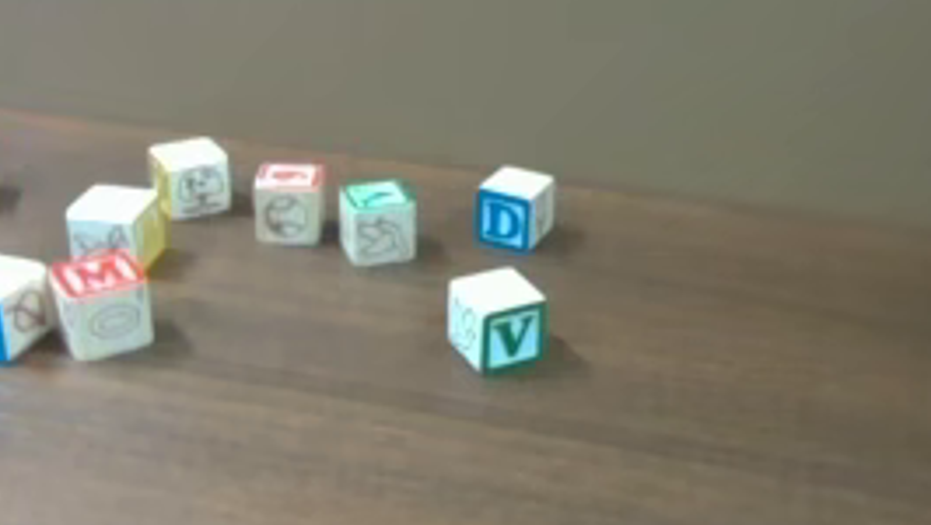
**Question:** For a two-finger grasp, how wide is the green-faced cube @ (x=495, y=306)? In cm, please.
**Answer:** Approx. 4.0 cm.

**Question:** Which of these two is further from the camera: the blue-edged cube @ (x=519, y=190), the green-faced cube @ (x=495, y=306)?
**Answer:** The blue-edged cube.

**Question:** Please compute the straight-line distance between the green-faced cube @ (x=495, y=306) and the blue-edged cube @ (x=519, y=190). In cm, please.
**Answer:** Approx. 10.9 cm.

